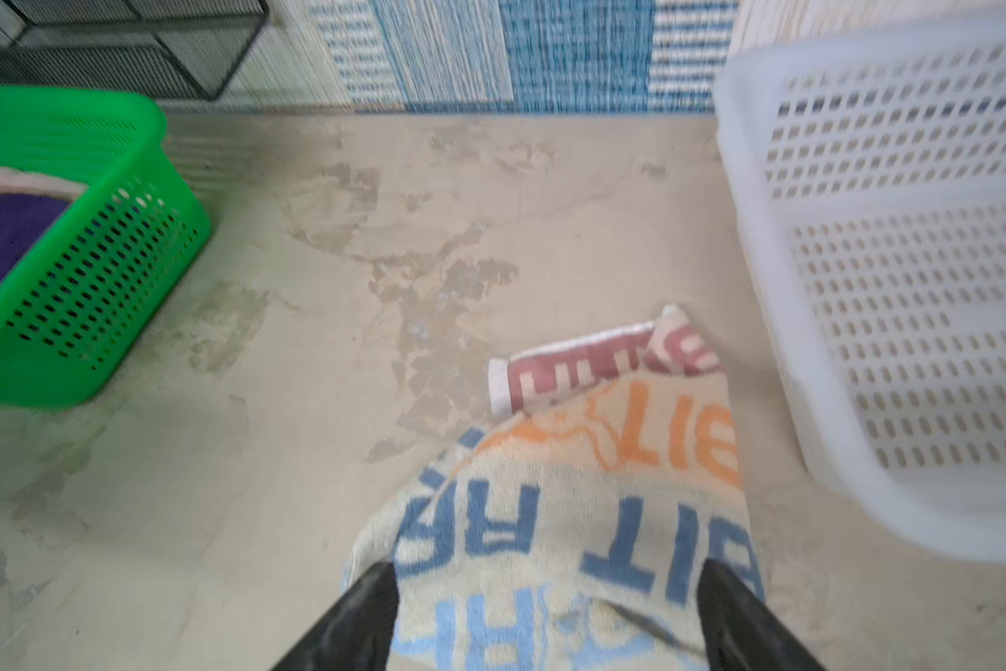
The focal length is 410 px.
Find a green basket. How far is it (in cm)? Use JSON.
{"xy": [65, 313], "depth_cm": 28.8}
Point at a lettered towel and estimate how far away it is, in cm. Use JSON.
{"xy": [551, 536], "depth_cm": 19.7}
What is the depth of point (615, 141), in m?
0.383
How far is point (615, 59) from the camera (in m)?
0.396
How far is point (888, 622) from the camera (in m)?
0.206
